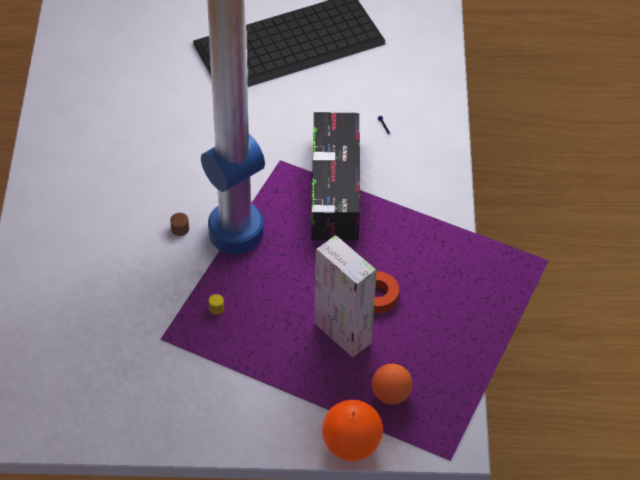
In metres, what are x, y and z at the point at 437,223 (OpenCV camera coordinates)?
(0.182, -0.026, 2.326)

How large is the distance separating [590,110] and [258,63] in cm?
116.8

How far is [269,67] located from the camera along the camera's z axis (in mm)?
2509

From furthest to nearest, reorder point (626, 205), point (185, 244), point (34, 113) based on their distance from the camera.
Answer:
point (626, 205)
point (34, 113)
point (185, 244)

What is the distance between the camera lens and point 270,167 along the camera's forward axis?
94.25 inches

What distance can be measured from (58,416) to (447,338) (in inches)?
22.36

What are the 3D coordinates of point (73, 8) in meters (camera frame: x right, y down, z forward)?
(-0.429, -0.402, 2.615)

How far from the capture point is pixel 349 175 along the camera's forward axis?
7.524 feet

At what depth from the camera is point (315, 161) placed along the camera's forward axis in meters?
2.31

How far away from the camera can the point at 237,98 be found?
203.9cm

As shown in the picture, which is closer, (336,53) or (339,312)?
(339,312)

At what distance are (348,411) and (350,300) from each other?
0.15 m

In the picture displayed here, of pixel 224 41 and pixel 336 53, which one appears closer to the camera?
pixel 224 41

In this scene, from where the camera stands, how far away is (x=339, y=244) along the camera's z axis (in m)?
2.07

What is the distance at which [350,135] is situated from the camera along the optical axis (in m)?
2.35

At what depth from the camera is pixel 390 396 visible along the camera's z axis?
2.08m

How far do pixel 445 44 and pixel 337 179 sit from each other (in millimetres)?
419
